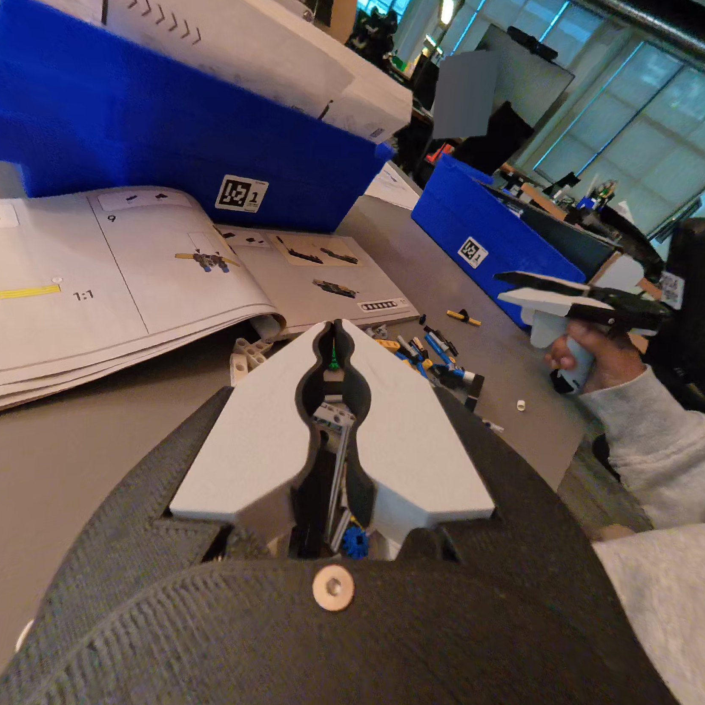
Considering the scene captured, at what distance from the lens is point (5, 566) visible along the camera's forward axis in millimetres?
103

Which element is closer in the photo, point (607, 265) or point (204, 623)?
point (204, 623)

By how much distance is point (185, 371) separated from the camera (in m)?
0.181

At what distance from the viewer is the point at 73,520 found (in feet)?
0.389

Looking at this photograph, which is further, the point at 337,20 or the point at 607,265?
the point at 607,265

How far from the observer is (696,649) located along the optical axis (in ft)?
0.591

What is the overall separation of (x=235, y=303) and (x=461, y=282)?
0.394m

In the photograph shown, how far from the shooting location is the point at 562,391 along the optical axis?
1.375ft

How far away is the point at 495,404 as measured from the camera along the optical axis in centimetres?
33.0

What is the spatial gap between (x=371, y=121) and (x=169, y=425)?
0.924ft

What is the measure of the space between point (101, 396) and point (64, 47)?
0.518ft

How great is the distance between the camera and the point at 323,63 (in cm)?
22.0

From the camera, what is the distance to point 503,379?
37.2 centimetres

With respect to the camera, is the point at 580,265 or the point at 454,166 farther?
the point at 454,166

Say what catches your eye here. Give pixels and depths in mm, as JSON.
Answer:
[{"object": "open instruction booklet", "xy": [107, 282], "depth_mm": 174}, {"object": "small lego assembly", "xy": [335, 419], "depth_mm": 207}, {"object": "blue bin", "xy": [152, 122], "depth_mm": 196}]

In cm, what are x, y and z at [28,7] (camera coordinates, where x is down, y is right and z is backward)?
(-14.0, -13.2, -13.5)

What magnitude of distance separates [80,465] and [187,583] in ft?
0.381

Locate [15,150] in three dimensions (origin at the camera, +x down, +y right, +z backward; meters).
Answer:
(-0.105, -0.175, -0.171)
